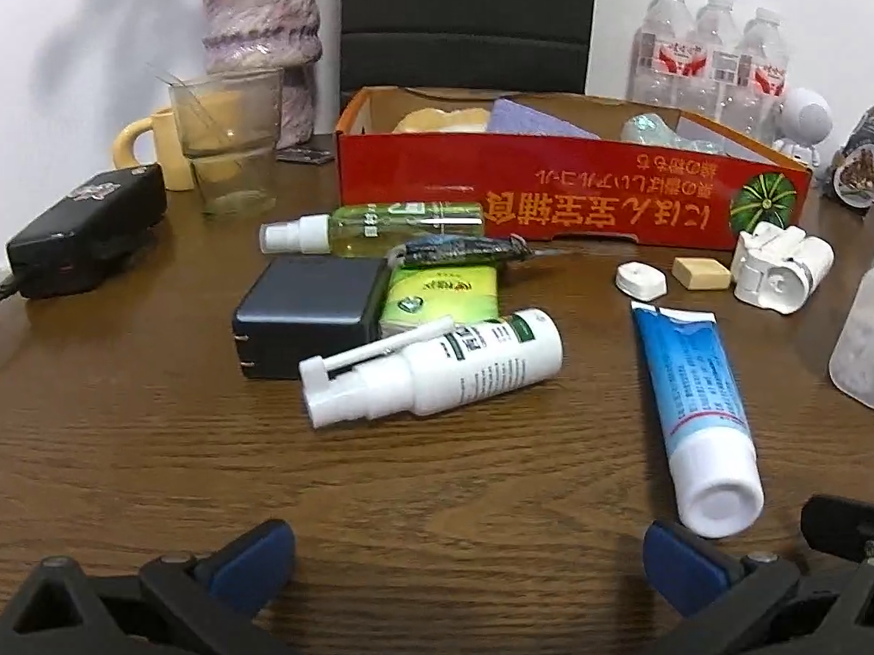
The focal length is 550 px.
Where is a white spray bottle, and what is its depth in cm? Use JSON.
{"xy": [435, 367], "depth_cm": 18.8}
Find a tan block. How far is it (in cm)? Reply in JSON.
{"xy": [700, 273], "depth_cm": 29.7}
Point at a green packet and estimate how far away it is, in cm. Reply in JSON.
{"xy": [439, 293], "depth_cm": 23.7}
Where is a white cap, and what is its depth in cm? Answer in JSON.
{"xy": [638, 278], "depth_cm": 28.7}
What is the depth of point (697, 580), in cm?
10.6
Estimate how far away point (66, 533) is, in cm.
14.7
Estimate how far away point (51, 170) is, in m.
0.584
